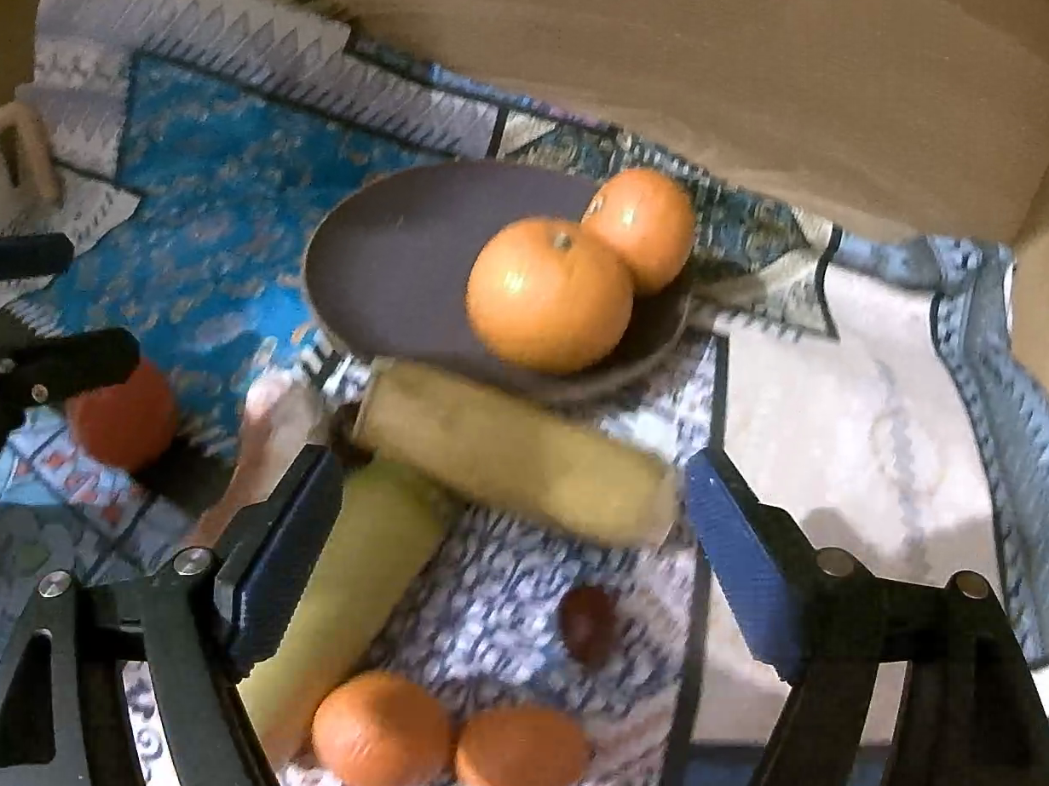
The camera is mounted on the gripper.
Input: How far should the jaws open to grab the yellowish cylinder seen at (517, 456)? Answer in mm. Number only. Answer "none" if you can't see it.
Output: 35
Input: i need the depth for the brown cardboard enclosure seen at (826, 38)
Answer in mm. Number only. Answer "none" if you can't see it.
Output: 245
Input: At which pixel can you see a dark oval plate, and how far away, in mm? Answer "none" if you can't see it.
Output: (388, 269), 271mm
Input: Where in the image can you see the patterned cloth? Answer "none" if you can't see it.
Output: (201, 201)
